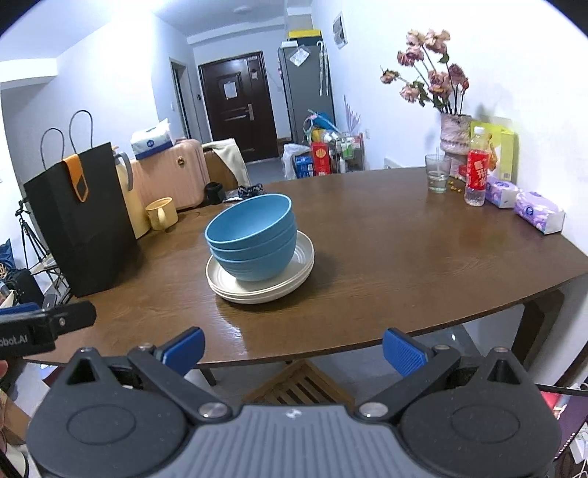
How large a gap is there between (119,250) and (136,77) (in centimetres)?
278.9

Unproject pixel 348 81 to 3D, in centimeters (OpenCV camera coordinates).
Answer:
(51.6, -176.5, 216.1)

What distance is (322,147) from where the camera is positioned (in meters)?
2.135

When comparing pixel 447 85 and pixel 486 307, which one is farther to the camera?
pixel 447 85

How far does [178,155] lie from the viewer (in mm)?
794

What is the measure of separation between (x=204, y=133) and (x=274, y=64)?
1.845 m

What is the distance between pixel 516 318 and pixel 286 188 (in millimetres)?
915

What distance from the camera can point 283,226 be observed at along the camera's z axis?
39.0 centimetres

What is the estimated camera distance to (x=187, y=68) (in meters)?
3.391

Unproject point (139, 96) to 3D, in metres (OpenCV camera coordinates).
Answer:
(-1.708, -1.854, 2.211)

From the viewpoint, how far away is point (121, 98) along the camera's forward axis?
216.2cm

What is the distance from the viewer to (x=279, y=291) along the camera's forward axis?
0.416 metres

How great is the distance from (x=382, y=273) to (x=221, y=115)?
5110 mm

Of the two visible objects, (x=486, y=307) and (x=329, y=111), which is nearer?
(x=486, y=307)

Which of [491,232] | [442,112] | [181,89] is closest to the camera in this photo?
[491,232]

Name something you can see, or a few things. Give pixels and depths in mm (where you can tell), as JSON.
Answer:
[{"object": "red-labelled bottle", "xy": [476, 177], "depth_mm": 597}, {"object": "glass", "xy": [437, 178]}, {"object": "brown wooden table", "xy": [404, 250], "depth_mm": 515}, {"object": "black paper bag", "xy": [78, 220], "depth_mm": 455}]

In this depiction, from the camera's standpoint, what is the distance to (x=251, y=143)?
15.753ft

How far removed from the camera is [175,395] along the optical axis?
59 millimetres
